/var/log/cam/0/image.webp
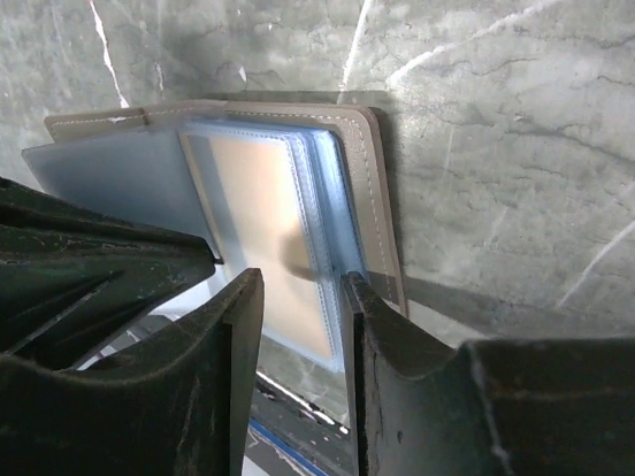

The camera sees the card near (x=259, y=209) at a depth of 15.5 cm.
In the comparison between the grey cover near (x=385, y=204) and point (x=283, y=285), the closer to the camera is the grey cover near (x=385, y=204).
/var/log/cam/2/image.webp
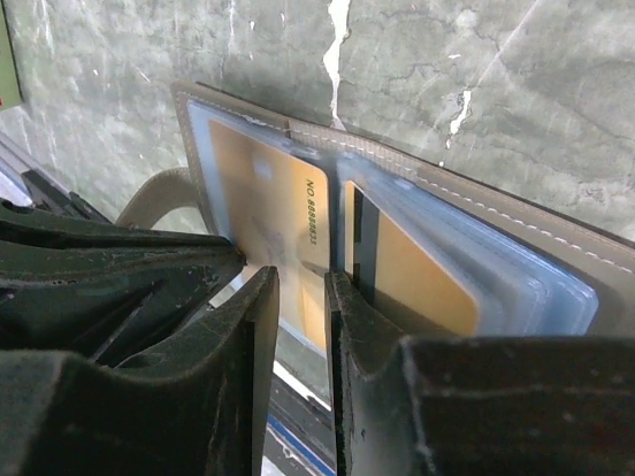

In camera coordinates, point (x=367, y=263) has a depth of 13.0 cm.
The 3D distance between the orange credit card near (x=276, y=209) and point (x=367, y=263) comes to 3.8 cm.
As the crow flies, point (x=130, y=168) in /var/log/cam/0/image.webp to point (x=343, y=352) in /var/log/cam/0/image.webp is 10.7 cm.
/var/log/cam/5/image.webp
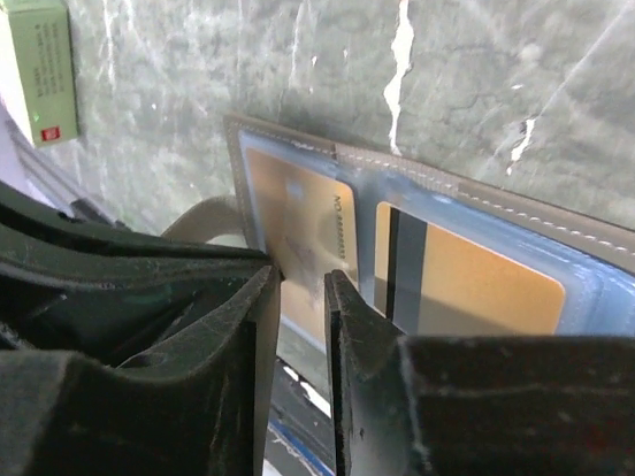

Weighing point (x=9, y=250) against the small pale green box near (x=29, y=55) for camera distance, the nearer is point (x=9, y=250).
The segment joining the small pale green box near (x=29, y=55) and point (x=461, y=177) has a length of 27.3 cm.
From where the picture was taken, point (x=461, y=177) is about 11.7 cm away.
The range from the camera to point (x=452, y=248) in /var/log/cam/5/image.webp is 12.3 cm.
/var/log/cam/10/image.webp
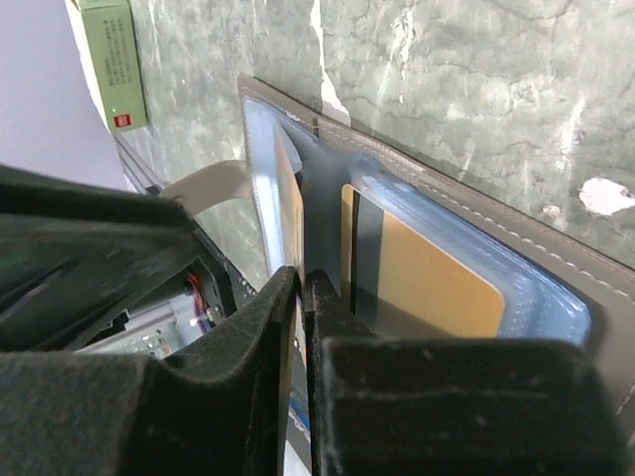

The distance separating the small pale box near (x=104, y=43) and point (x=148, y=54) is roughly 3.6 cm.
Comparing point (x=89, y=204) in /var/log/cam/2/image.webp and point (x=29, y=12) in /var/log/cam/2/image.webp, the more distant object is point (x=89, y=204) in /var/log/cam/2/image.webp.
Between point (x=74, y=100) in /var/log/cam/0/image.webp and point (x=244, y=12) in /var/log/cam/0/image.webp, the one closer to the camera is point (x=244, y=12) in /var/log/cam/0/image.webp.
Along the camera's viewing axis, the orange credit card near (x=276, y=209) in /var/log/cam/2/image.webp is 15.0 cm out.
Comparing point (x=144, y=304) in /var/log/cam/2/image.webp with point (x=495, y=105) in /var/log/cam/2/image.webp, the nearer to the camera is point (x=495, y=105) in /var/log/cam/2/image.webp.
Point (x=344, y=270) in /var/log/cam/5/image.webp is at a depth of 16.2 cm.
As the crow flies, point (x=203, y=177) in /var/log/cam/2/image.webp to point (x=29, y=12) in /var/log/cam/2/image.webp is 15.7 cm.
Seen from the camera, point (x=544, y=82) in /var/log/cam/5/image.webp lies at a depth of 9.3 cm.
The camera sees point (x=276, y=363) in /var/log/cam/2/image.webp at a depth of 23.6 cm.
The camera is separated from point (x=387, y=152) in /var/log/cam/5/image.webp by 13.2 cm.
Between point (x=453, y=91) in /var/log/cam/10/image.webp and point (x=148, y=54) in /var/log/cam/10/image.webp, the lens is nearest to point (x=453, y=91) in /var/log/cam/10/image.webp.
